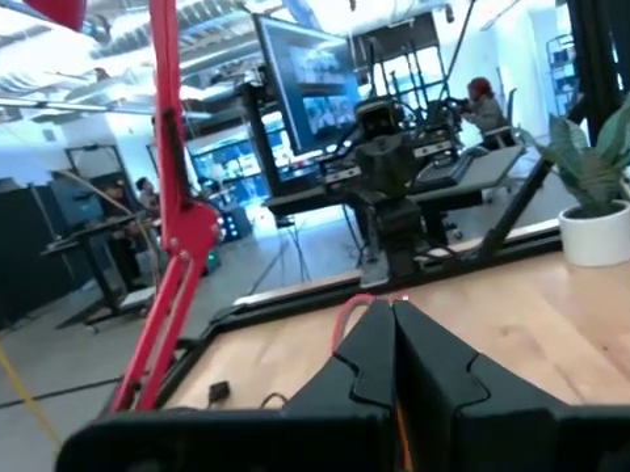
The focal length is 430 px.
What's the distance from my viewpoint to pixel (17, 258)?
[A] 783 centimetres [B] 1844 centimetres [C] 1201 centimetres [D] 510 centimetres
[D]
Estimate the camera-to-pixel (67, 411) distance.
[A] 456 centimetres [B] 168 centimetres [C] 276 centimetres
[C]
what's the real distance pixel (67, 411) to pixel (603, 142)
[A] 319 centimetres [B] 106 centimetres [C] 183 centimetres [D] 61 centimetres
[A]
